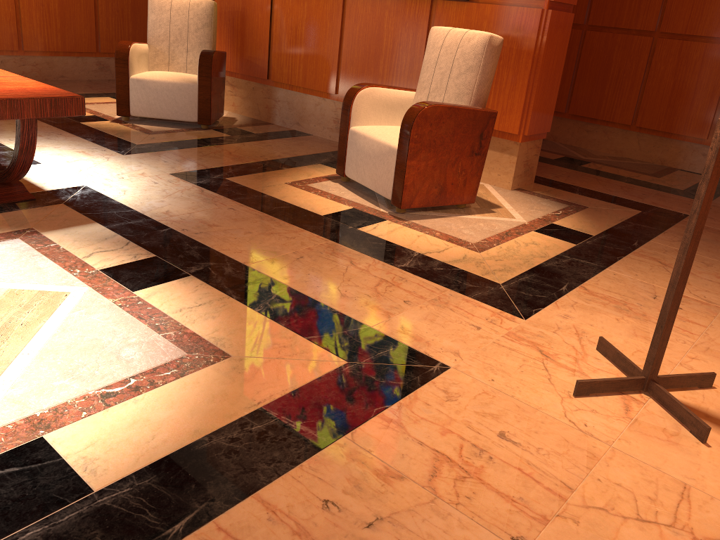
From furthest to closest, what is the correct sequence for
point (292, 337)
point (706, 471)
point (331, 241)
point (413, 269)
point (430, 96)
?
point (430, 96), point (331, 241), point (413, 269), point (292, 337), point (706, 471)

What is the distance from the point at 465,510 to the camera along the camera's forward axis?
4.50 feet

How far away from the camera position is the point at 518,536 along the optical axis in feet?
4.32

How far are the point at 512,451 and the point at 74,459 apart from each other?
1042 millimetres

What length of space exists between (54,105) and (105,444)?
171 centimetres

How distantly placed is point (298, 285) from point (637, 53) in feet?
14.5

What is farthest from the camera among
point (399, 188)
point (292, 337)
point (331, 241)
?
point (399, 188)

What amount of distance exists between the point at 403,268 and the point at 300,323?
0.69 meters

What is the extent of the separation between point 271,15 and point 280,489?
4.60 meters

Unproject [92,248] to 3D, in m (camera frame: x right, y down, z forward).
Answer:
(-1.08, 0.01, 2.51)

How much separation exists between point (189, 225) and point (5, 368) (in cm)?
127

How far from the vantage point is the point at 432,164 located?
3.31m

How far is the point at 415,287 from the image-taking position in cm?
247

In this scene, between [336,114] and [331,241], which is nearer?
[331,241]

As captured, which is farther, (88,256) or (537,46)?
(537,46)

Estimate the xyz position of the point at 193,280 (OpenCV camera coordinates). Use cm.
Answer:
(-62, 13, 233)

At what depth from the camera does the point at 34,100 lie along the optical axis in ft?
8.36

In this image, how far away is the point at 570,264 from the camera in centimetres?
291

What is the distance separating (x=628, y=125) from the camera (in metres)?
5.61

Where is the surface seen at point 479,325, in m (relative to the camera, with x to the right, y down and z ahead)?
(0.43, 0.29, 2.22)

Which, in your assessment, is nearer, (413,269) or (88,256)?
(88,256)

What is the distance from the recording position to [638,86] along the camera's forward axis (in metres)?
5.47

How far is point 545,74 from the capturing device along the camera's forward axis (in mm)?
3889
